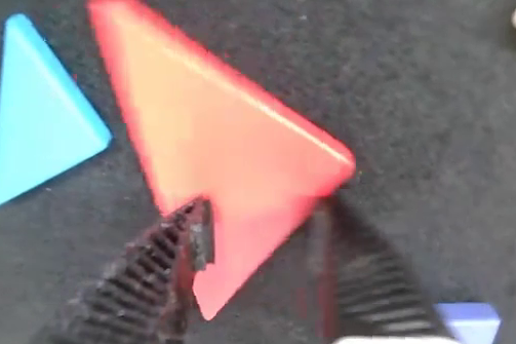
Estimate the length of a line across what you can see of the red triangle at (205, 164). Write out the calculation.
True size ≈ 6.6 cm
Edge pixels: (107, 67), (283, 240)
Size in the image = √((283 - 107)² + (240 - 67)²) = 247 px
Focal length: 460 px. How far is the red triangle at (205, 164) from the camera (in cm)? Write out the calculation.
Distance from the camera = focal length × true size / size in the image = 460 × 6.6 / 247 = 12.3 cm
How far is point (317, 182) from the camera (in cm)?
12.1
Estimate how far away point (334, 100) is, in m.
0.112
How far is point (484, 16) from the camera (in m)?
0.102
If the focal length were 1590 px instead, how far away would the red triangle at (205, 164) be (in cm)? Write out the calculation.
Distance from the camera = focal length × true size / size in the image = 1590 × 6.6 / 247 = 42.5 cm
